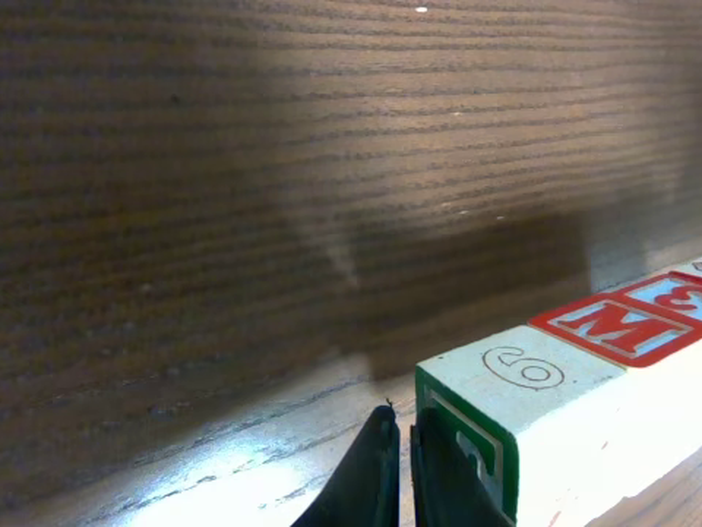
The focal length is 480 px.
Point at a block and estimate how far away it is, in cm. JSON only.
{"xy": [584, 397], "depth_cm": 8.2}
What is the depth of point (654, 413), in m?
0.094
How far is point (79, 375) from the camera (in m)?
0.087
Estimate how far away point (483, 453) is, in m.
0.081
